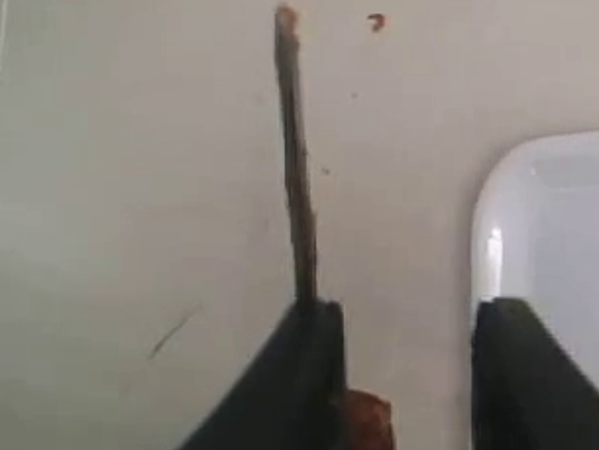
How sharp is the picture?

Rather soft and blurry

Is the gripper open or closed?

The gripper is open, with a clear gap between its two fingers.

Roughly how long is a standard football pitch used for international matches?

It is roughly 100 to 110 metres long.

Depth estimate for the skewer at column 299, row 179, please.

43.7 cm.

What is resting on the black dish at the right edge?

The dish is white, and no items are visible on it

